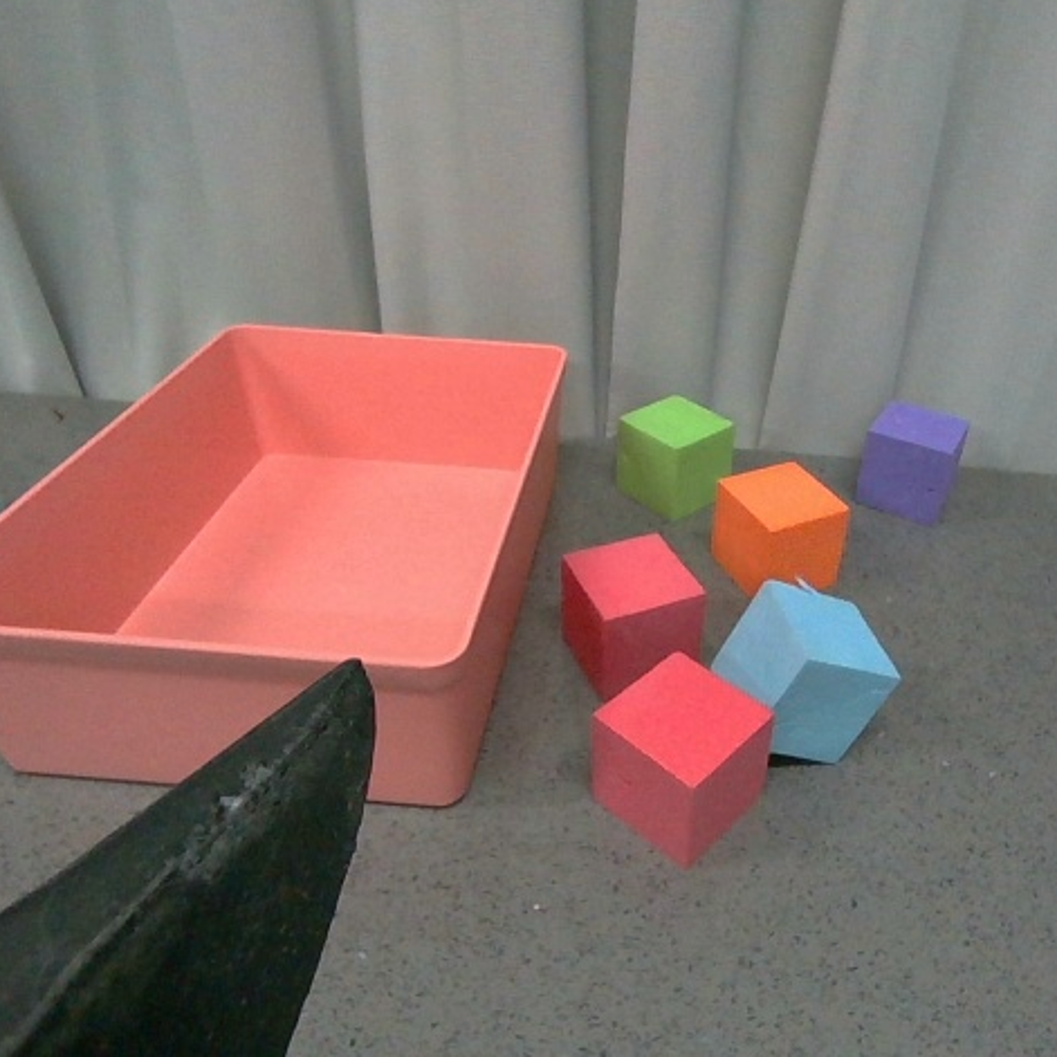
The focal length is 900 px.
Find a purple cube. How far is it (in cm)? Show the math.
Location: (912, 445)
Opposite edges: (896, 512), (923, 410)
Size in the image = √((923 − 896)² + (512 − 410)²) = 106 px
Real size ≈ 7.7 cm
Distance from the camera = focal length × real size / size in the image = 900 × 7.7 / 106 = 65.4 cm
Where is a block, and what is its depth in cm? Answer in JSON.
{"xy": [683, 737], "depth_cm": 39.2}
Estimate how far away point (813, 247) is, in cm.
63.2
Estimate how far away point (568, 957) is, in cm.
36.5
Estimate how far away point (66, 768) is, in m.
0.420
